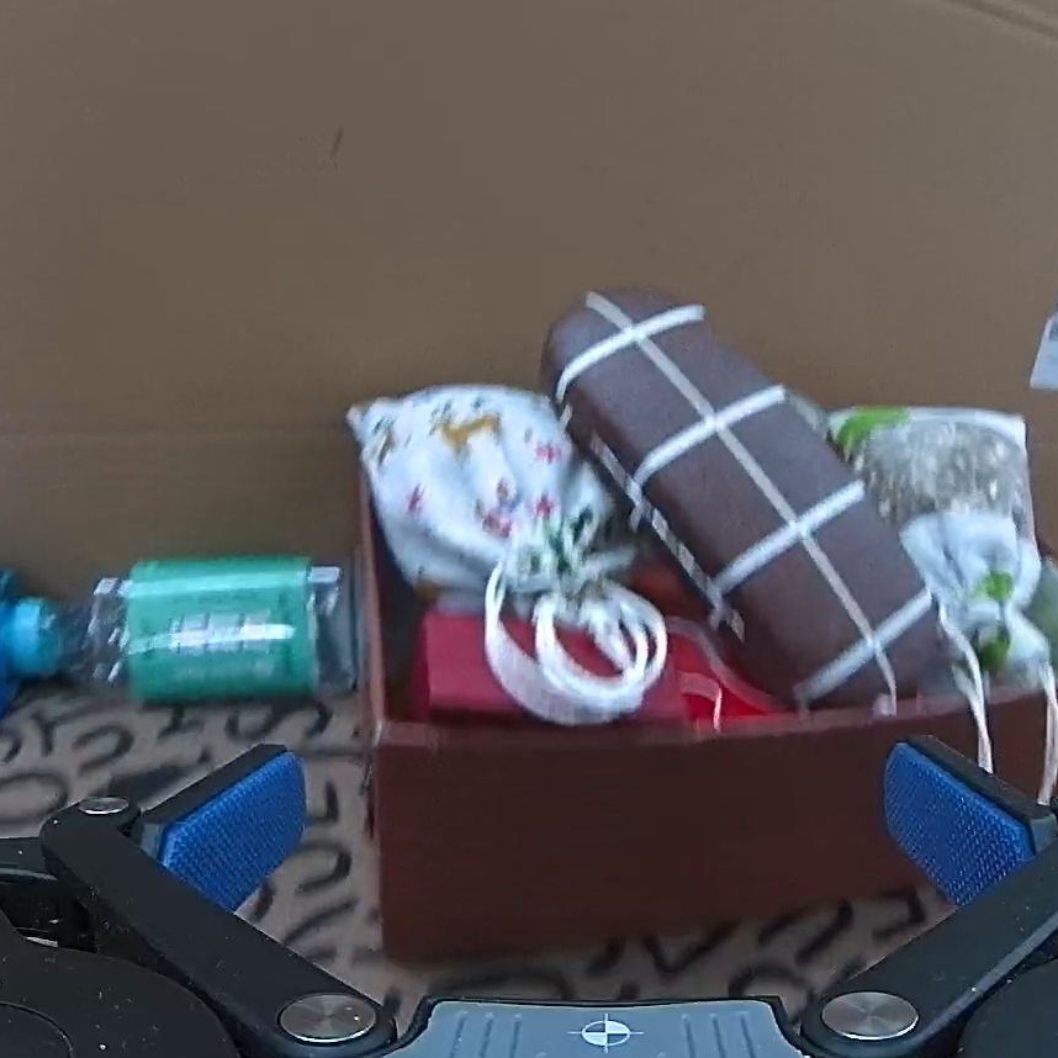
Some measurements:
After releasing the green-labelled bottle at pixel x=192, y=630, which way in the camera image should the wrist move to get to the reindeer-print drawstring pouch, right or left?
right
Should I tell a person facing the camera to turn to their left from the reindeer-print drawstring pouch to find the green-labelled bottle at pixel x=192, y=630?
no
